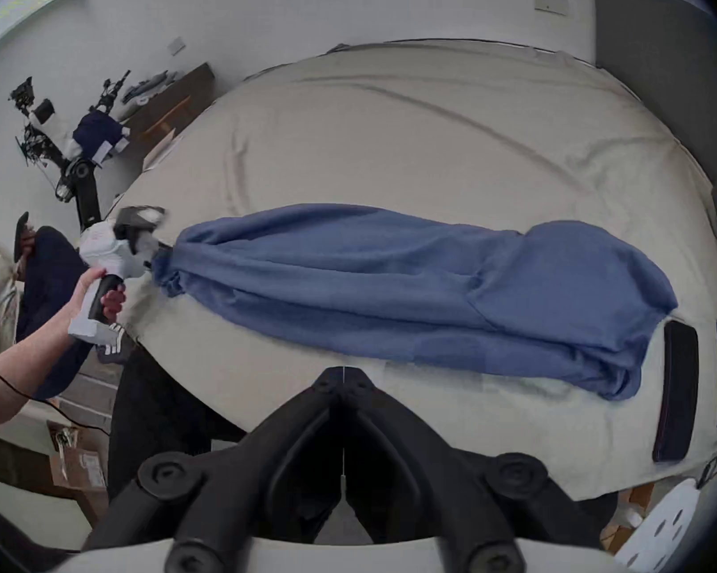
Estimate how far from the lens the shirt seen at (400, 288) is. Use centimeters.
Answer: 21.8cm
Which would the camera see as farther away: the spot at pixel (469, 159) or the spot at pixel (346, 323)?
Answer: the spot at pixel (469, 159)
